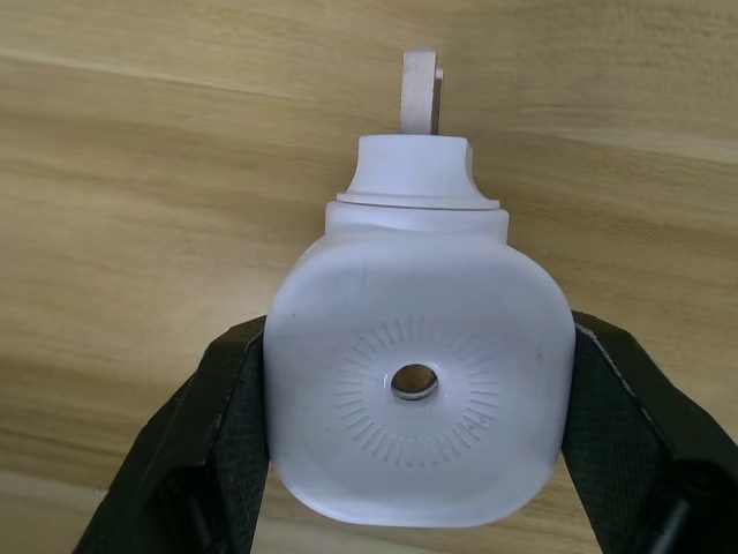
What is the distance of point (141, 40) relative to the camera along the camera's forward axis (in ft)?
0.380

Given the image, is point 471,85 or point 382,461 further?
point 471,85

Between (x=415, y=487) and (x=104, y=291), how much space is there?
0.104 metres

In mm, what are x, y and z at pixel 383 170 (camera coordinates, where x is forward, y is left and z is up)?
(82, -2, 19)

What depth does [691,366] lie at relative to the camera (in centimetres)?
12.3

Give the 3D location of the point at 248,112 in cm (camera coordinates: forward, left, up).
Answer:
(11.8, 3.2, 4.3)

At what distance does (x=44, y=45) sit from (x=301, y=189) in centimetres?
7.8

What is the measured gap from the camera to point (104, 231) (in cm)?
12.6

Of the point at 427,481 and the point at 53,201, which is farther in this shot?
the point at 53,201

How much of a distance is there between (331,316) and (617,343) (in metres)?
0.049

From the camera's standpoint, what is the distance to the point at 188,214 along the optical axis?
124 millimetres

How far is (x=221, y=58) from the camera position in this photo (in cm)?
11.6

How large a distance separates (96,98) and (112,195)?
0.026 meters

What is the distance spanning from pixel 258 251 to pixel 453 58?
0.072 meters

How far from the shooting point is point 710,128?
113 millimetres

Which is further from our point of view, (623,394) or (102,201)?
(102,201)

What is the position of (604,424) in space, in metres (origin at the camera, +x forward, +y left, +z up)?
(0.072, -0.038, -0.024)

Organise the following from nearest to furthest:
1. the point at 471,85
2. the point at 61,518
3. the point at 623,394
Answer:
1. the point at 623,394
2. the point at 471,85
3. the point at 61,518

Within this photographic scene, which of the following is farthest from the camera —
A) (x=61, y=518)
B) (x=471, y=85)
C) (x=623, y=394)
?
(x=61, y=518)

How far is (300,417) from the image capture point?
0.267 feet

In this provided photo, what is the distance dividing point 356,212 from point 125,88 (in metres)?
0.083

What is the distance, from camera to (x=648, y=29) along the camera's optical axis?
11.0cm

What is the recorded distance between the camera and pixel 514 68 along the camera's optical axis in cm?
11.3
